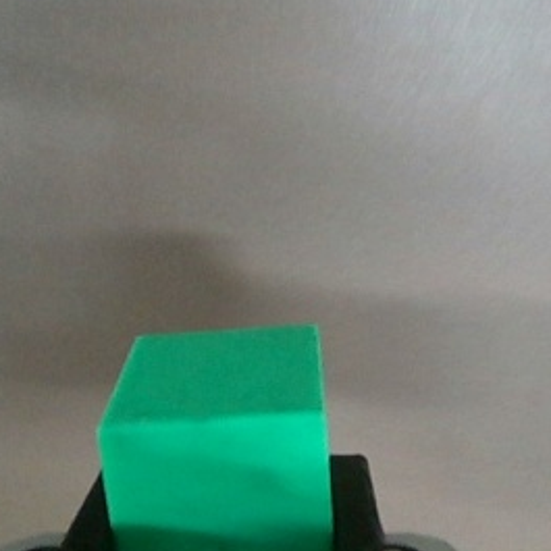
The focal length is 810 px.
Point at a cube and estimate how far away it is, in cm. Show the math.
Location: (219, 477)
Edge pixels: (102, 479), (326, 463)
Size in pixels = sqrt((326 - 102)**2 + (479 - 463)**2) = 225 px
Physical size ~ 3.5 cm
Distance from the camera = focal length * physical size / size in pixels = 810 * 3.5 / 225 = 12.6 cm
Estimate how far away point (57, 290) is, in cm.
21.8
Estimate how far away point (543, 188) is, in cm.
21.1
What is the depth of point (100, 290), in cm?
21.8
